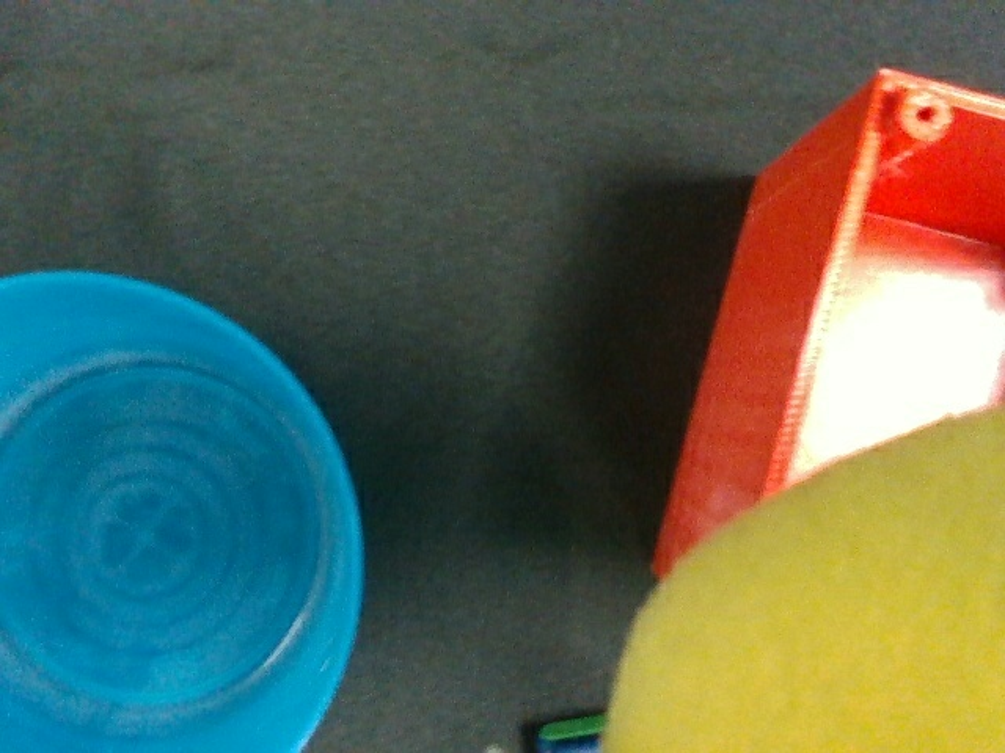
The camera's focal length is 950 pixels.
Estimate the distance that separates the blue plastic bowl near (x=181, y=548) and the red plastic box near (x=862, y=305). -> 17.7 centimeters
